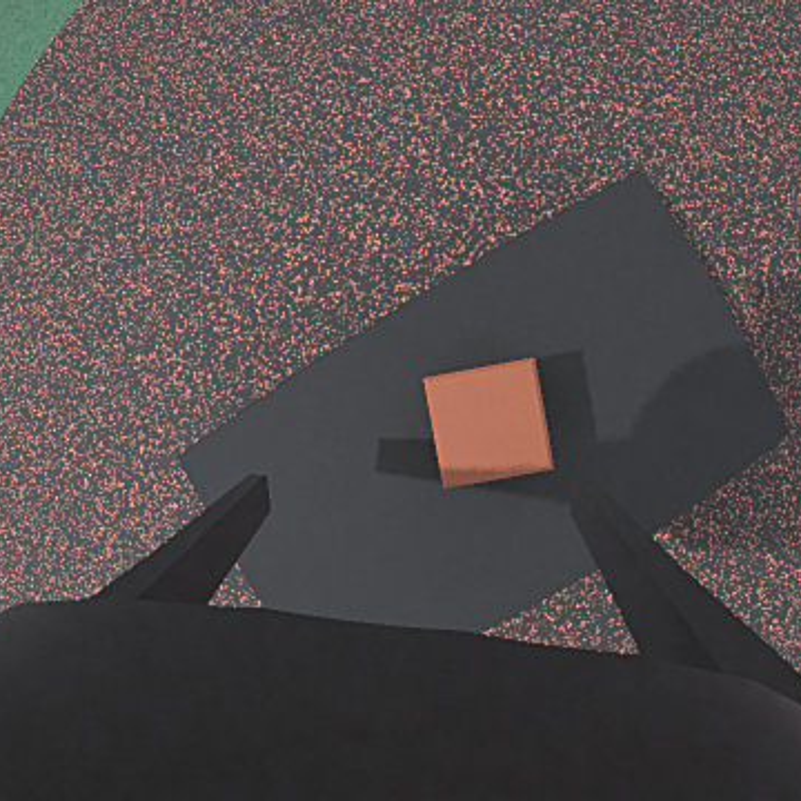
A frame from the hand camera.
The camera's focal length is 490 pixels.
Ignoring sideways offset, the box located at (610, 403) is ahead of the fingertips along the approach axis by 3.5 centimetres.
Ignoring sideways offset, the block located at (488, 423) is ahead of the fingertips along the approach axis by 0.9 centimetres.
Ignoring sideways offset, point (446, 541) is ahead of the fingertips along the approach axis by 3.0 centimetres.
Ignoring sideways offset, point (92, 23) is ahead of the fingertips along the approach axis by 14.4 centimetres.
Ignoring sideways offset, point (212, 241) is ahead of the fingertips along the approach axis by 9.4 centimetres.
I need to move sideways to line up with the box located at (610, 403), and the move is 6.1 centimetres to the right.
Depth aside, aligning with the block located at (488, 423) needs a move of 1.8 centimetres to the right and 1.7 centimetres up.
